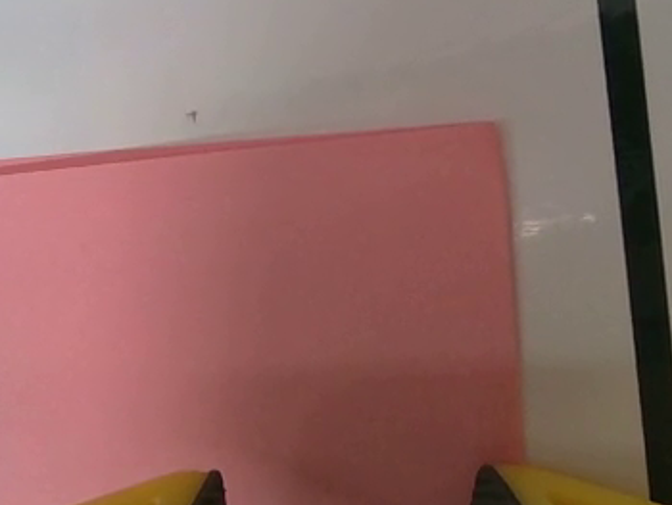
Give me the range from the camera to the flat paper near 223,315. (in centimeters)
10.5 cm.
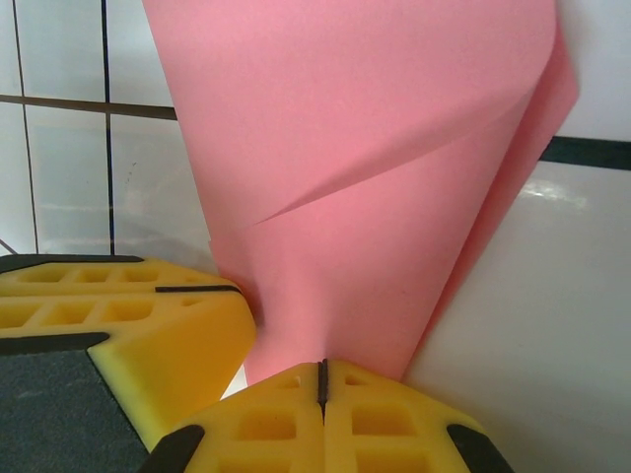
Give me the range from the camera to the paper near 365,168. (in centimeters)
8.1 cm.
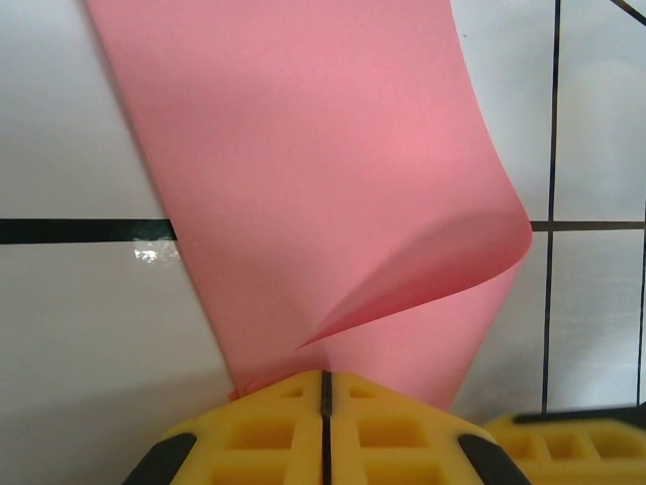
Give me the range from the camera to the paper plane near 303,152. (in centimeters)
9.1 cm.
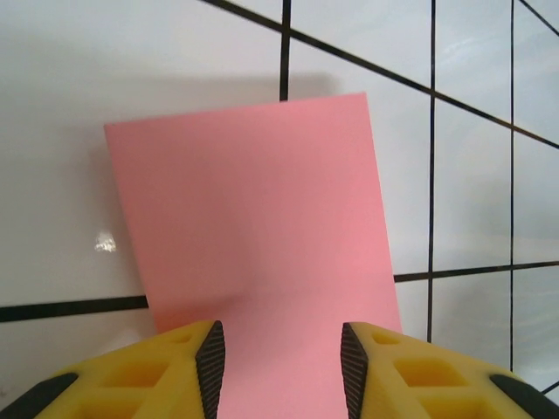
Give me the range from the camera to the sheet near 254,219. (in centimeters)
11.1 cm.
